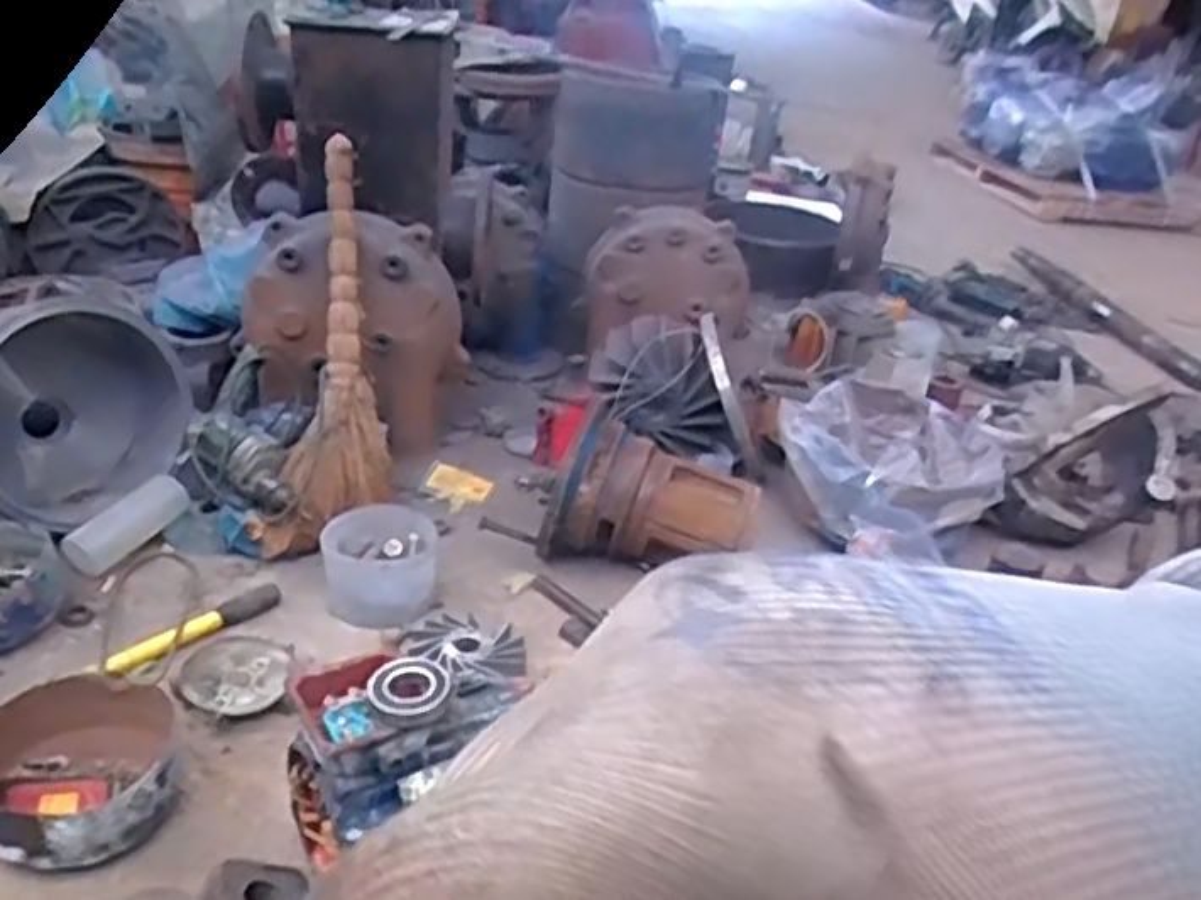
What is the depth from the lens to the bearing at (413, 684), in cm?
88.5
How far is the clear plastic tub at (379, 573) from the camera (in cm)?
138.4
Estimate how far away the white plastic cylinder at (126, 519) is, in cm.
142.3
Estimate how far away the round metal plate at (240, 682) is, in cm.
121.3
